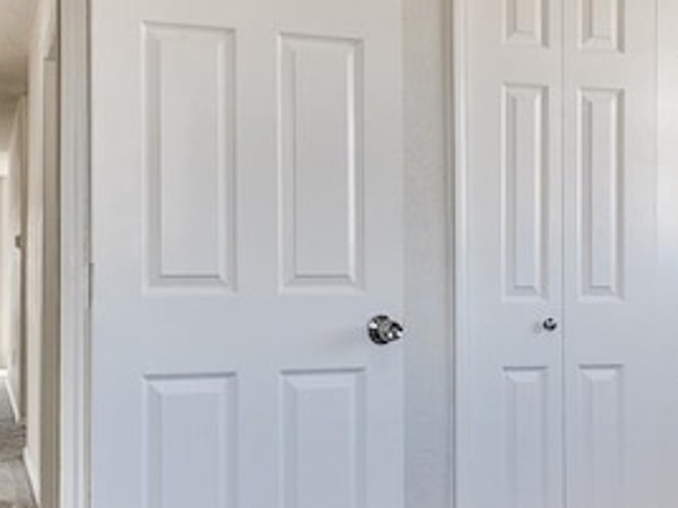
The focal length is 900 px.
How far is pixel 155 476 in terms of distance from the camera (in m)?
1.98

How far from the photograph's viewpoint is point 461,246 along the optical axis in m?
2.38

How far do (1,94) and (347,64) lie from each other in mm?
5011

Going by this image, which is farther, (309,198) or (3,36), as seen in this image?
(3,36)

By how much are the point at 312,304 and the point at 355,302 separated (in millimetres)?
112

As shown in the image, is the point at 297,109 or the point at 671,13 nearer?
the point at 297,109

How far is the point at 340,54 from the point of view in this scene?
2.14 meters

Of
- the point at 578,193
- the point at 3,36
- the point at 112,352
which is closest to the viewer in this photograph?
the point at 112,352

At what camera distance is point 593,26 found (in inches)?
100

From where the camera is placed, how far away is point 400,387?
221 centimetres

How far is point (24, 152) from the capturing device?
5.83 metres

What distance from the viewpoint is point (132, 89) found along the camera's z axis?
194 centimetres

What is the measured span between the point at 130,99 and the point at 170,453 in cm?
79

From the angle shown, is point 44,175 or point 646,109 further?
point 44,175

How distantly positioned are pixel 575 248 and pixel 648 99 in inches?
18.9

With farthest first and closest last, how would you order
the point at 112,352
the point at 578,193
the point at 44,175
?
the point at 44,175, the point at 578,193, the point at 112,352

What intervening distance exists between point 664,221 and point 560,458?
74cm

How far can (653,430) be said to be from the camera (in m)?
2.64

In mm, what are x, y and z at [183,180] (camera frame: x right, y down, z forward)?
(-352, -166, 1992)

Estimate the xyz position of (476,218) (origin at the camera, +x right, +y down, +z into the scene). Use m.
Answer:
(0.36, -0.10, 2.44)

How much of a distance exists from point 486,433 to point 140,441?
0.97 meters

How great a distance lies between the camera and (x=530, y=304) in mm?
2503

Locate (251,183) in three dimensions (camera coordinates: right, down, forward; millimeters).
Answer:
(-203, -164, 2046)
